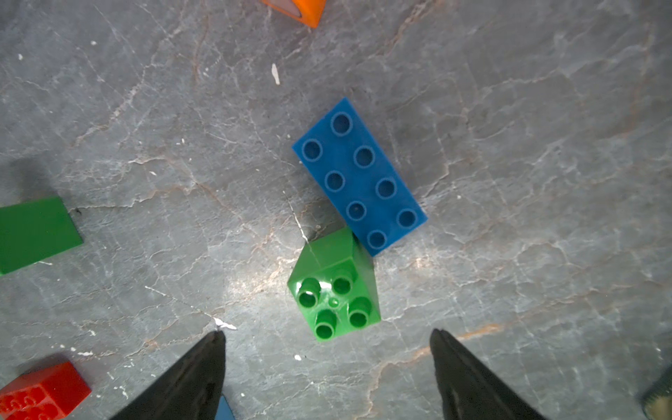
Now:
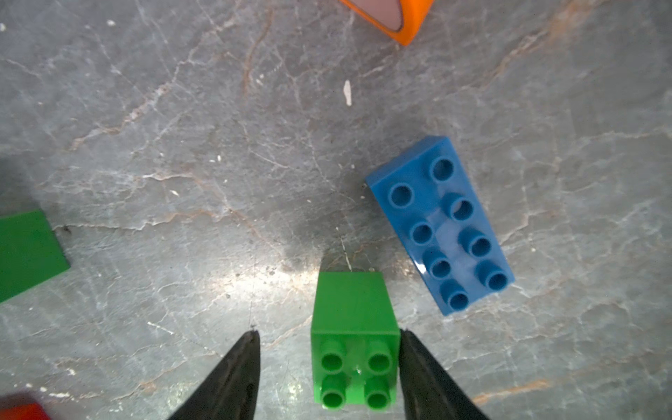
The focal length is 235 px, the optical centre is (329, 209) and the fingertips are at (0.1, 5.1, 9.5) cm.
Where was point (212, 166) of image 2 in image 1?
[179, 148]
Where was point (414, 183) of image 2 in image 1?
[320, 138]
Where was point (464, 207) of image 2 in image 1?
[365, 154]
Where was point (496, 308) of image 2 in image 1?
[435, 255]
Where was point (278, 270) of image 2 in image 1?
[240, 233]
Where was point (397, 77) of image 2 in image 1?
[313, 55]
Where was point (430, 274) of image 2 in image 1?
[348, 217]
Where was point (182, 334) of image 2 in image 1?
[172, 295]
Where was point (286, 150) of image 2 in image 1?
[234, 128]
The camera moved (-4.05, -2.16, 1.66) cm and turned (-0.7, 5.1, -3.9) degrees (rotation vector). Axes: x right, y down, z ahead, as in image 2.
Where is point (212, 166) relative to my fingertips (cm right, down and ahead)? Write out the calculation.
Same point in image 1: (179, 148)
Lens distortion: small
Without the rotation = (179, 148) rotated by (0.7, -5.1, 3.9) degrees = (152, 129)
Parallax in x = 152 − 212 = -60 px
Pixels from centre = 152 − 329 = -177 px
Depth = (focal length × move right − pixels from centre × move ahead) / parallax = (235 × (-4.05) − (-177) × 1.66) / (-60) = (-951.75 − (-293.82)) / (-60) = -657.93 / (-60) = 11.0 cm
Right of the camera = (x − centre x) × depth / focal length = (212 − 329) × 11.0 / 235 = -5.5 cm
Down from the camera = (y − centre y) × depth / focal length = (166 − 209) × 11.0 / 235 = -2.0 cm
From the fingertips = (right, down, depth) − fingertips = (-5.5, -2.0, 11.0) − (0.1, 5.1, 9.5) = (-5.6, -7.1, 1.5) cm
Is that point where the fingertips would close? no
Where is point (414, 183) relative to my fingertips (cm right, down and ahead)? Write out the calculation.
Same point in image 1: (320, 138)
Lens distortion: small
Without the rotation = (320, 138) rotated by (0.7, -5.1, 3.9) degrees = (304, 133)
Parallax in x = 304 − 414 = -110 px
Pixels from centre = 304 − 329 = -25 px
Depth = (focal length × move right − pixels from centre × move ahead) / parallax = (235 × (-4.05) − (-25) × 1.66) / (-110) = (-951.75 − (-41.5)) / (-110) = -910.25 / (-110) = 8.3 cm
Right of the camera = (x − centre x) × depth / focal length = (414 − 329) × 8.3 / 235 = 3.0 cm
Down from the camera = (y − centre y) × depth / focal length = (183 − 209) × 8.3 / 235 = -0.9 cm
From the fingertips = (right, down, depth) − fingertips = (3.0, -0.9, 8.3) − (0.1, 5.1, 9.5) = (2.9, -6.0, -1.2) cm
Is that point where the fingertips would close? no
